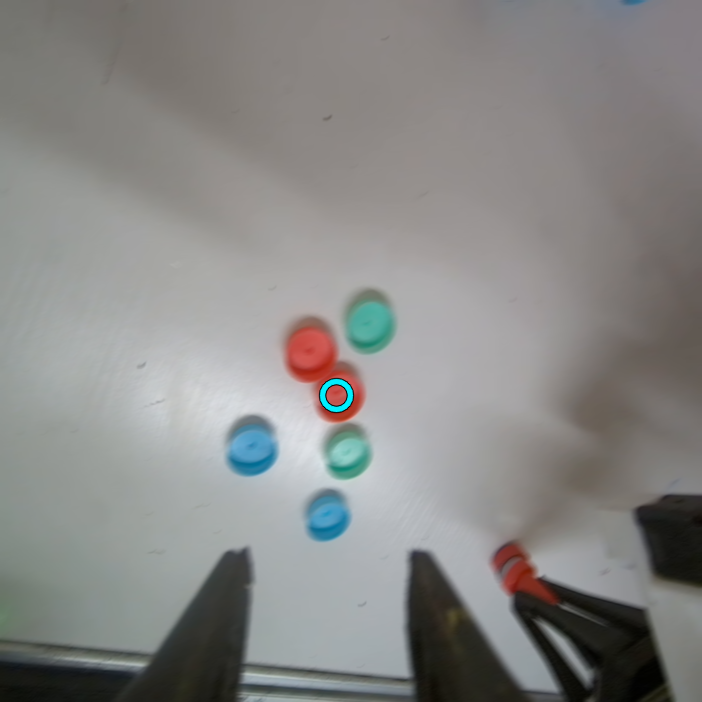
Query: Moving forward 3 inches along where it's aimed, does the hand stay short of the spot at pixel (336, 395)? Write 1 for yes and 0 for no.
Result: 1
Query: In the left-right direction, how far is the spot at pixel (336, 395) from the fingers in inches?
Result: right: 0.2
